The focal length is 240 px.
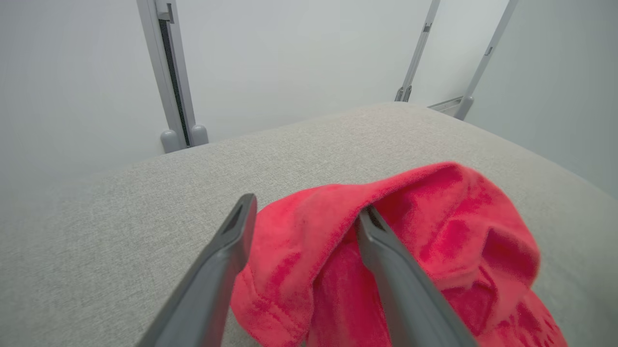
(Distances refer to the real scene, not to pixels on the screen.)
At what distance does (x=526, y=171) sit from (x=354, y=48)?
66.3 cm

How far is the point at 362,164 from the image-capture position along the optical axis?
305 mm

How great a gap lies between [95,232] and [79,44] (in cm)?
42.7

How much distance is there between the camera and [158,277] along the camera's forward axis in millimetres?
163

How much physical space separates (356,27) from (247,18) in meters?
0.386

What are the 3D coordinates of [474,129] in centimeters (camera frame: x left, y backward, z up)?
(-32.9, -46.4, 10.8)

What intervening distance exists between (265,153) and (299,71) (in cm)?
50.5

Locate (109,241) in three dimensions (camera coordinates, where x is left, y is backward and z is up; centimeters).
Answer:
(16.0, -18.4, -4.7)

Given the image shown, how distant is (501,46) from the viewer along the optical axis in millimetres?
920

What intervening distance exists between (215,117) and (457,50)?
52.51 inches

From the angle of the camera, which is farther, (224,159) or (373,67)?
(373,67)

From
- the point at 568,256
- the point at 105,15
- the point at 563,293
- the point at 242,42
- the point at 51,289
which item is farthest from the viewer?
the point at 242,42

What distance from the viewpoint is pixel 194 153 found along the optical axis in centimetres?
31.4

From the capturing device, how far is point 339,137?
37.0 centimetres

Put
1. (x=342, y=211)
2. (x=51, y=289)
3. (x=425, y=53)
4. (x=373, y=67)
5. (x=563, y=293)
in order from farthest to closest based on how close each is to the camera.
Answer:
(x=425, y=53)
(x=373, y=67)
(x=563, y=293)
(x=51, y=289)
(x=342, y=211)

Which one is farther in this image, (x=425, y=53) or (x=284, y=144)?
(x=425, y=53)

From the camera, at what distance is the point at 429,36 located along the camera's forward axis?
1031 mm

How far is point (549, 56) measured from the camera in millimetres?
810

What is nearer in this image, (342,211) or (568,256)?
(342,211)

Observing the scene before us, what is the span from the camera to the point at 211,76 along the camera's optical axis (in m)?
0.571

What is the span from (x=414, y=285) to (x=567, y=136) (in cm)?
123.6

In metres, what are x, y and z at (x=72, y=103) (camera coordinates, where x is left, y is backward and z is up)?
(0.460, -0.437, 0.155)

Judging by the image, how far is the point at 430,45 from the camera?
1067 mm
